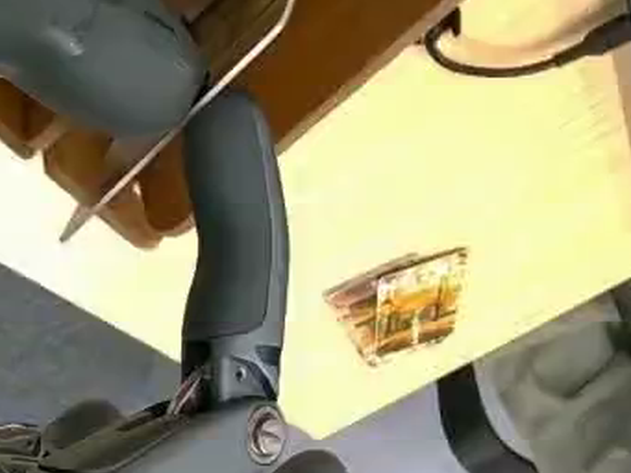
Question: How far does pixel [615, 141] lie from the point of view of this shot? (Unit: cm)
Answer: About 43.6 centimetres.

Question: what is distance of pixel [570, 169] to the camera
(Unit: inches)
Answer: About 17.4 inches.

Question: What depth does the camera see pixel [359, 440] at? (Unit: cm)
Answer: About 250.5 centimetres.

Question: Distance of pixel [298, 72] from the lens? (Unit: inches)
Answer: About 6.6 inches.

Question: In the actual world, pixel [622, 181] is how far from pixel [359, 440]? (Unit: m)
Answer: About 2.144 metres.

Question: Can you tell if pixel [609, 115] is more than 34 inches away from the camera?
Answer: No.

